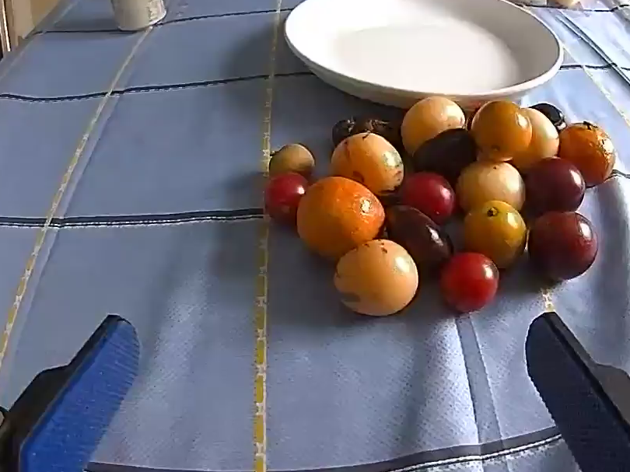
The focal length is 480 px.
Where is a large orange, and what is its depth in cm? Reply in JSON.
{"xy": [337, 212], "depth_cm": 24.2}
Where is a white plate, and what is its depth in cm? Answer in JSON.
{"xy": [398, 40], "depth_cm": 46.3}
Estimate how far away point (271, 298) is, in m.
0.25
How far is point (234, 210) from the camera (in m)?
0.30
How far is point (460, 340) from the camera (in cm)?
22.9
